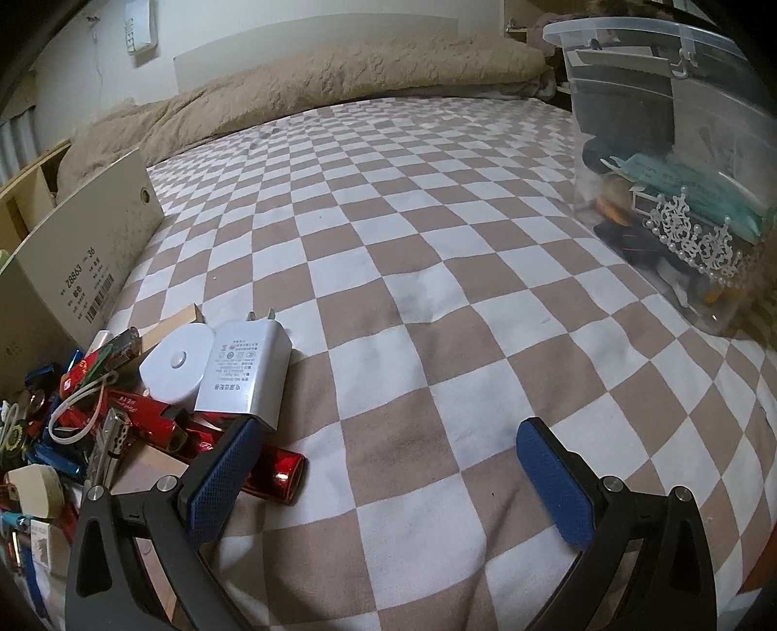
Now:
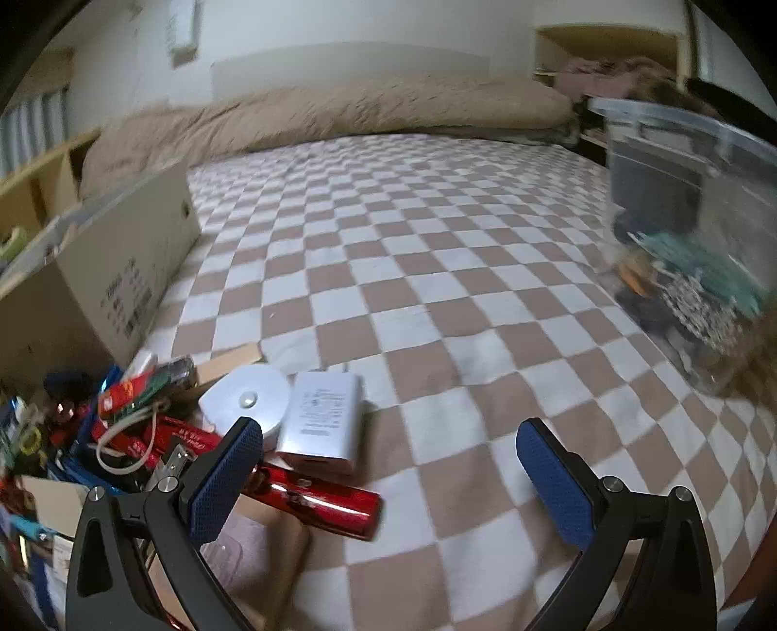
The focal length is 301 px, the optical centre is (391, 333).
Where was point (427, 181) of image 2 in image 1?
[389, 137]
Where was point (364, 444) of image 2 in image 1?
[289, 398]
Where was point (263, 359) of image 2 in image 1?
[200, 320]
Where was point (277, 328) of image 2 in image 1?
[218, 289]
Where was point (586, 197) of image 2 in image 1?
[562, 141]
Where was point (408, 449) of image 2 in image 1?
[334, 400]
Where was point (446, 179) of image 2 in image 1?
[409, 133]
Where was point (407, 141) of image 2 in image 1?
[374, 105]
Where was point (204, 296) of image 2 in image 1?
[159, 273]
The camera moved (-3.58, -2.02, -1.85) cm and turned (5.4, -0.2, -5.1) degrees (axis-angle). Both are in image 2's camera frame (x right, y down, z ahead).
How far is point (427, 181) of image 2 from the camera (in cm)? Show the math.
In image 1: (389, 137)
Lens distortion: too large to triangulate
Estimated depth ~ 44.8 cm
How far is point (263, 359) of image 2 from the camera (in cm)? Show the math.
In image 1: (200, 320)
Lens distortion: too large to triangulate
Estimated depth ~ 17.9 cm
